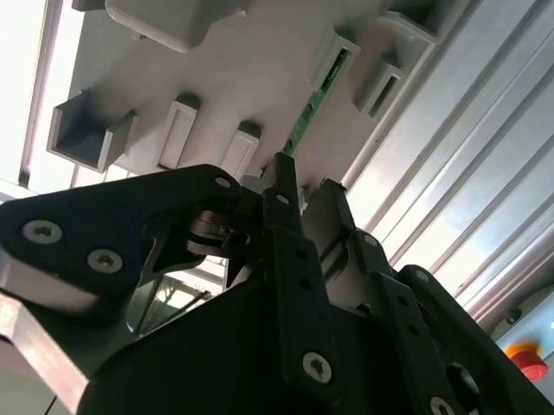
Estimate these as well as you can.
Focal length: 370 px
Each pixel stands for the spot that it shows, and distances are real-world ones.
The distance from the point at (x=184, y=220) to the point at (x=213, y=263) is 24.9 cm.
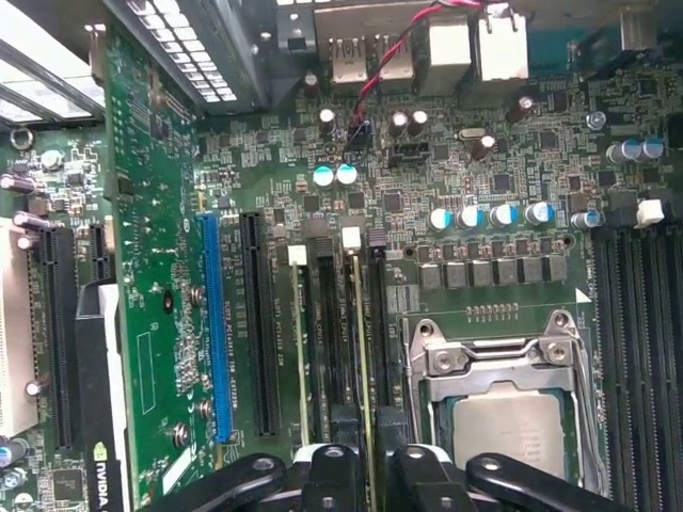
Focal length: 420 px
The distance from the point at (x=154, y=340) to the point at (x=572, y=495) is 10.7 cm.
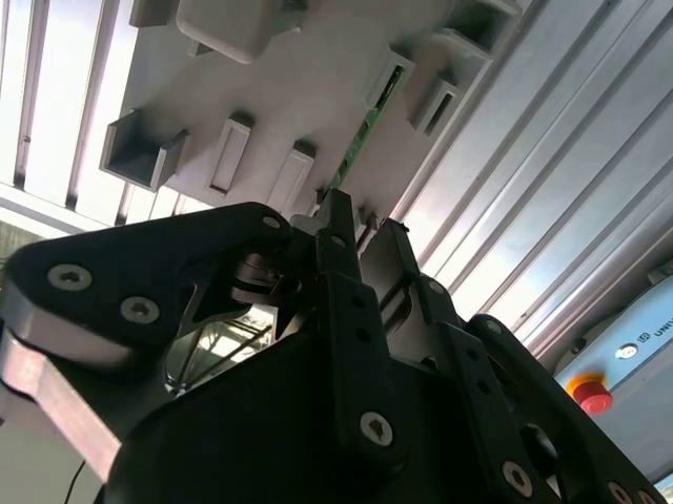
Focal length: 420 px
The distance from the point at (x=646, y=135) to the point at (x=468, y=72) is 14.3 cm.
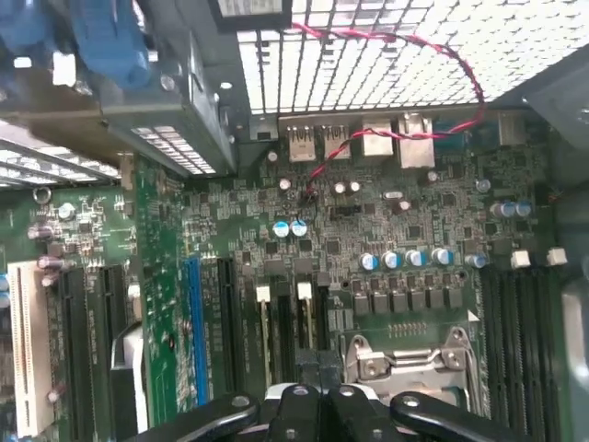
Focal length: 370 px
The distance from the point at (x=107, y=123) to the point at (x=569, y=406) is 26.6 cm.
